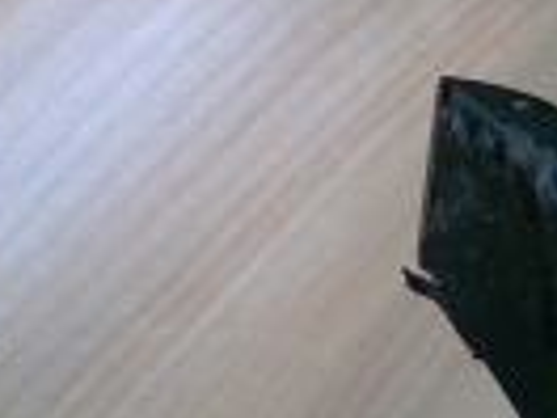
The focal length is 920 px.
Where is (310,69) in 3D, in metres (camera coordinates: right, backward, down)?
(0.007, -0.217, -0.033)

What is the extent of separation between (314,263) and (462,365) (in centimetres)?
3.7

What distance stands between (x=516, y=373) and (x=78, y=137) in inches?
4.66

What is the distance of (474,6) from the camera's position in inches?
9.47

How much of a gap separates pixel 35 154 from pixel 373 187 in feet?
0.249

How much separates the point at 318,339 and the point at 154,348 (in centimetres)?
3.5

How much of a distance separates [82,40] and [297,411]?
9.0 cm

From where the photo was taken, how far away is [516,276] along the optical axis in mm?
95

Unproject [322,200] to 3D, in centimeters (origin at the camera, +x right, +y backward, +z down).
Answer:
(0.9, -20.7, -0.2)

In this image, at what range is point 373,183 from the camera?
21.3 cm

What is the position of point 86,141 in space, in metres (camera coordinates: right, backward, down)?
(-0.041, -0.190, -0.014)

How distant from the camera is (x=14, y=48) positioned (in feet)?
0.626

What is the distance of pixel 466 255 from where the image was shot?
10.5 centimetres

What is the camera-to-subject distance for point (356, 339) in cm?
19.9

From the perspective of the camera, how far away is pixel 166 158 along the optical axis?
196 millimetres

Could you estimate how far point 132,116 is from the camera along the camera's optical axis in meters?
0.196

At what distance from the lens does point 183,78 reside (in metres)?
0.204
